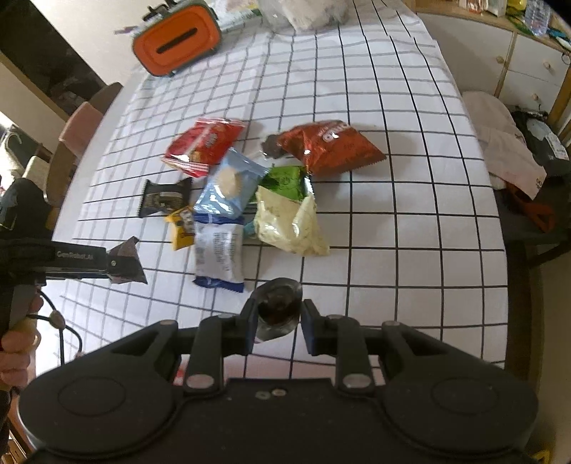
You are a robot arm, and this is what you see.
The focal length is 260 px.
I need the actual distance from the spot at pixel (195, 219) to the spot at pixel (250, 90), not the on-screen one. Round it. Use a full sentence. The spot at pixel (250, 90) lies at a distance from the spot at pixel (195, 219) of about 26 cm.
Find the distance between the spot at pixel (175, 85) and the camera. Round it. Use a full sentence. The depth at the spot at pixel (175, 85) is 48 cm.
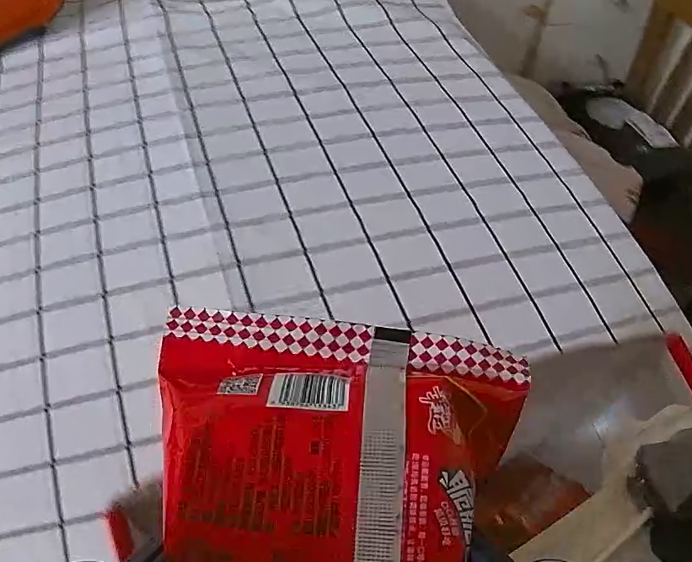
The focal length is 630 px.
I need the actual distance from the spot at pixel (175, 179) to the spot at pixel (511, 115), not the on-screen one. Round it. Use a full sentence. The spot at pixel (511, 115) lies at a distance from the spot at pixel (175, 179) of about 32 cm.
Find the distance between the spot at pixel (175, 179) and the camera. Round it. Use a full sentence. The depth at the spot at pixel (175, 179) is 49 cm.
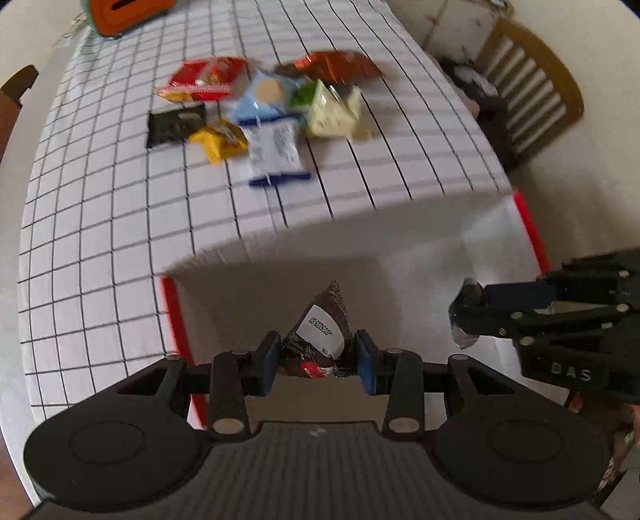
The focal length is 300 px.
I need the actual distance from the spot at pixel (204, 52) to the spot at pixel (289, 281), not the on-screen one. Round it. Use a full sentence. The spot at pixel (289, 281) lies at a distance from the spot at pixel (204, 52) of about 40 cm.
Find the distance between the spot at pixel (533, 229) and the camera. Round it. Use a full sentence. The depth at the spot at pixel (533, 229) is 20 cm.
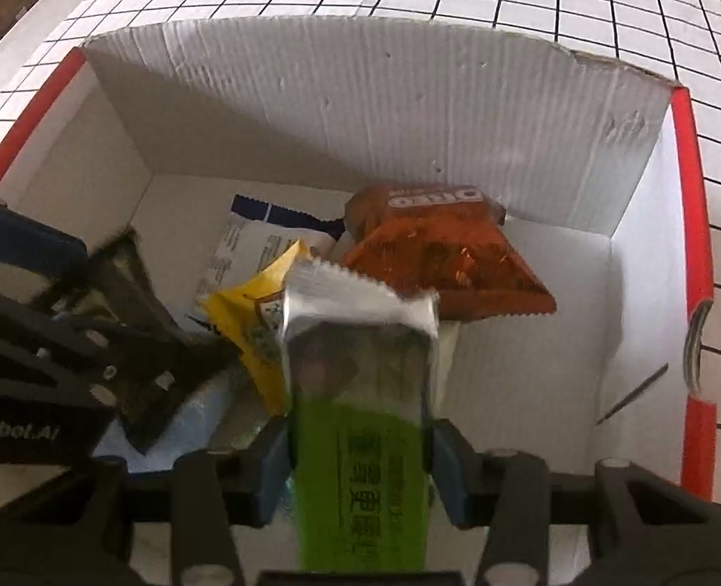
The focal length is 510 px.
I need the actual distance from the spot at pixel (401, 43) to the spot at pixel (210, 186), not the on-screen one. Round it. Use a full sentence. The spot at pixel (210, 186) lies at a distance from the spot at pixel (401, 43) of about 15 cm.
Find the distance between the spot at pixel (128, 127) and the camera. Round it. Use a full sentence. The depth at the spot at pixel (128, 127) is 27 cm.
